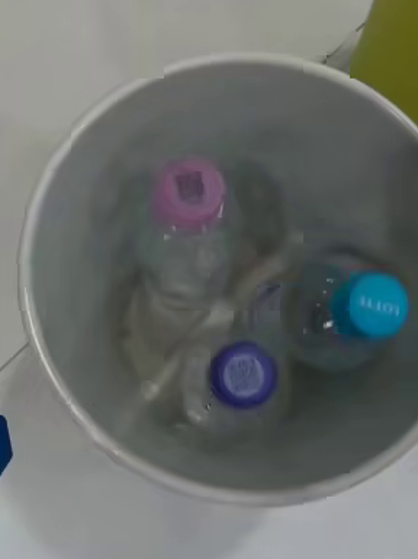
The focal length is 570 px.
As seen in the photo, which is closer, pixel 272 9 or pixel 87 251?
pixel 87 251

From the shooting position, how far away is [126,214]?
14.52 inches

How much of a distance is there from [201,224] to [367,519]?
0.297 metres

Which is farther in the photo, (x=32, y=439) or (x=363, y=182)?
(x=32, y=439)

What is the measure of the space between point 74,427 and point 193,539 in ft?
0.405

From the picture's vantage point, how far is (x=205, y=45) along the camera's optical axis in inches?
21.01

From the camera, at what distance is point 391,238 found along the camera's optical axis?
0.329m

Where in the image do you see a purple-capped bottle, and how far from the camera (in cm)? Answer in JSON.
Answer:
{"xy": [234, 384], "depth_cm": 26.3}

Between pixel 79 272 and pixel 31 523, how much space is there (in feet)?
0.698

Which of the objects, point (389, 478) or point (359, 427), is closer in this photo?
point (359, 427)

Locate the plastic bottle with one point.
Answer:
(186, 235)

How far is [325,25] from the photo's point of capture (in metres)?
0.544

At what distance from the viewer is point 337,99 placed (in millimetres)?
295

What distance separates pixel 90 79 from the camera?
0.522 m

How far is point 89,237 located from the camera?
1.121 ft

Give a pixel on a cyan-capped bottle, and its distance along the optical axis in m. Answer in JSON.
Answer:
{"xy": [354, 312], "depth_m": 0.244}

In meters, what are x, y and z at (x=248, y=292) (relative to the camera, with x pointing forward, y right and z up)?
(0.437, 0.031, -0.010)

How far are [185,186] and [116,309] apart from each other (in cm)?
16.1

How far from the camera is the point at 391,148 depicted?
0.972 ft

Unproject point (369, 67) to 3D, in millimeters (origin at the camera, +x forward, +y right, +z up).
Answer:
(439, 126, 167)
